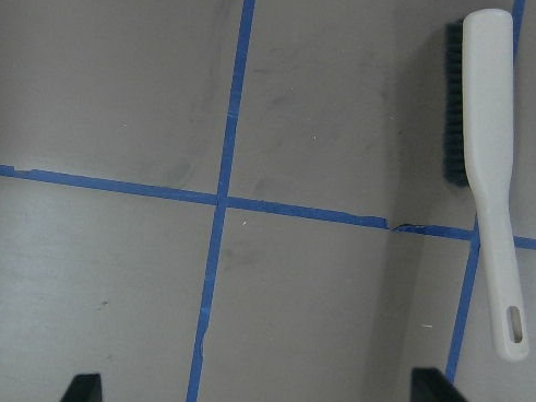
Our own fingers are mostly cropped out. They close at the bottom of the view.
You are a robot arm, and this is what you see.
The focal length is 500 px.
How far must I translate sideways so my jaws align with the white plastic brush handle near (487, 50)? Use inches. Answer in JSON. Positive means right.
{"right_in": 8.0}
What vertical jog, in the end effector's frame, puts the fingertips in line with the white plastic brush handle near (487, 50)? Use inches. Answer in JSON. Use signs: + is up.
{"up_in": 6.0}
Along the gripper's pointing direction, how far is the fingertip plane from the white plastic brush handle near (487, 50)? Use inches. Answer in JSON.
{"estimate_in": 10.1}
